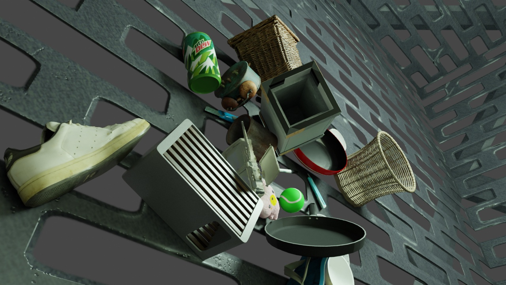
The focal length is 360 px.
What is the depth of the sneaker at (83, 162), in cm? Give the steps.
Opposite edges: (15, 189), (146, 120)
Physical span across the line of sight ≈ 23.8 cm
Apparent span = sqrt((146 - 15)^2 + (189 - 120)^2) = 148 px
Distance from the camera = focal length * physical span / apparent span = 360 * 23.8 / 148 = 57.9 cm
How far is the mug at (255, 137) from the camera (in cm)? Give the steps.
Opposite edges: (233, 121), (275, 149)
Physical span across the line of sight ≈ 12.9 cm
Apparent span = sqrt((275 - 233)^2 + (149 - 121)^2) = 50 px
Distance from the camera = focal length * physical span / apparent span = 360 * 12.9 / 50 = 92.9 cm
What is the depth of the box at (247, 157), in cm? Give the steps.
Opposite edges: (225, 149), (270, 186)
Physical span across the line of sight ≈ 12.8 cm
Apparent span = sqrt((270 - 225)^2 + (186 - 149)^2) = 58 px
Distance from the camera = focal length * physical span / apparent span = 360 * 12.8 / 58 = 79.4 cm
